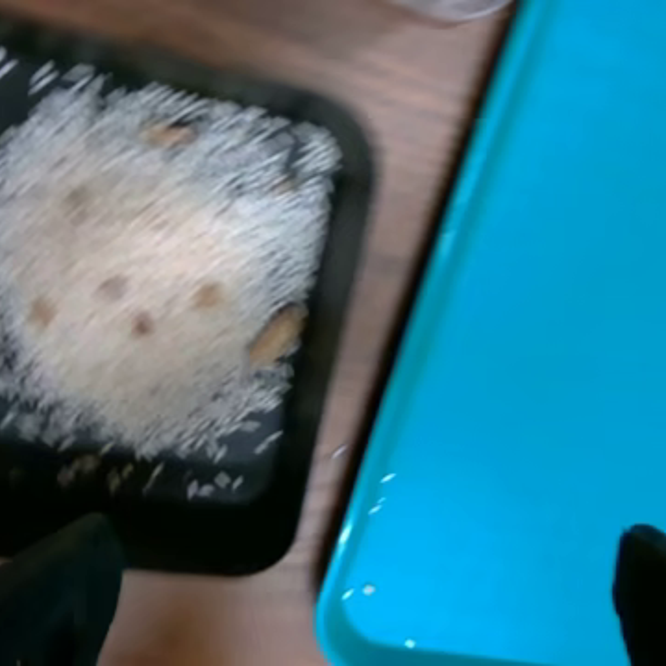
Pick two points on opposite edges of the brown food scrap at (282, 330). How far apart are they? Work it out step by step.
Physical size: about 3.1 cm
Edges: (255, 366), (301, 308)
Size in the image = sqrt((301 - 255)^2 + (366 - 308)^2) = 74 px
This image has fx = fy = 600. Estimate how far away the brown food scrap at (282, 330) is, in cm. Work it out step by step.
Distance from the camera = focal length * physical size / size in the image = 600 * 3.1 / 74 = 25.1 cm
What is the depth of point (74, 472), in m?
0.253
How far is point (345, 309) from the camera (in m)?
0.229
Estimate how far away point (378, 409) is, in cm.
27.2
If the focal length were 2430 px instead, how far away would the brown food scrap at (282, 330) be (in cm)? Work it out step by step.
Distance from the camera = focal length * physical size / size in the image = 2430 * 3.1 / 74 = 101.8 cm
